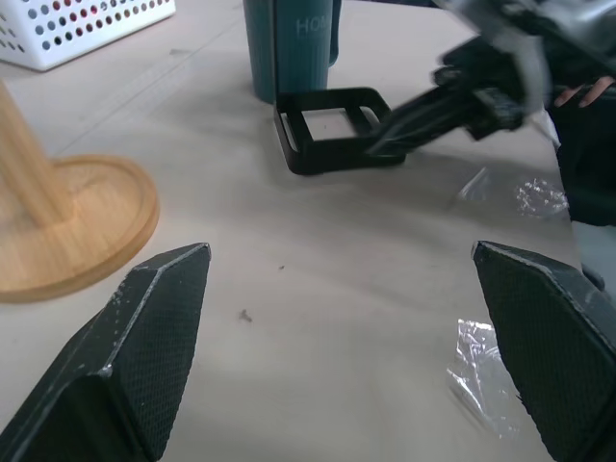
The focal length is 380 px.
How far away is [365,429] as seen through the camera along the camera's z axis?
0.520 ft

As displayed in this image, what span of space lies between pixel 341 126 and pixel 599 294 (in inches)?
11.30

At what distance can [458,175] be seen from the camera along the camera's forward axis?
11.00 inches

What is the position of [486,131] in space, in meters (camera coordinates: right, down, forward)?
(0.118, -0.066, 0.248)

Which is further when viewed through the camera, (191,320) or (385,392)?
(385,392)

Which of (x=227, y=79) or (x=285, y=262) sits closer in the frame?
(x=285, y=262)

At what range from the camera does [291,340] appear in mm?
188

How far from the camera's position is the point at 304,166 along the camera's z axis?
278 mm

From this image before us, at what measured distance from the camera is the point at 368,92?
0.344 m

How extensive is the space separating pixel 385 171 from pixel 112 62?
351 millimetres

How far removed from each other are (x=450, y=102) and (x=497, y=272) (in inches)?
6.96

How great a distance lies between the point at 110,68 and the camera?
16.47 inches

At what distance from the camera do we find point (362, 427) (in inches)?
6.27

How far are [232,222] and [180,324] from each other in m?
0.172

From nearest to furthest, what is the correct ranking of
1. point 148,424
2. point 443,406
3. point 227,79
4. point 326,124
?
point 148,424 < point 443,406 < point 326,124 < point 227,79

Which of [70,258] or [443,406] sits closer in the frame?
[443,406]

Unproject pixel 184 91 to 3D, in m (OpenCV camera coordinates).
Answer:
(-0.123, -0.141, 0.381)

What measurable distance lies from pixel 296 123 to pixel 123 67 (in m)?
0.238

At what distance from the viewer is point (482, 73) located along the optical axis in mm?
219

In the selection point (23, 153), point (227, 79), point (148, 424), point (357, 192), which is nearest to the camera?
point (148, 424)

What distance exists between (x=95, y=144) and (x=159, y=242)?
0.136 m

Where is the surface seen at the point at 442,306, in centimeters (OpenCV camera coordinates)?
(7.2, 4.0, 20.0)

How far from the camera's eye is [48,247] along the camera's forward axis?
22.2cm
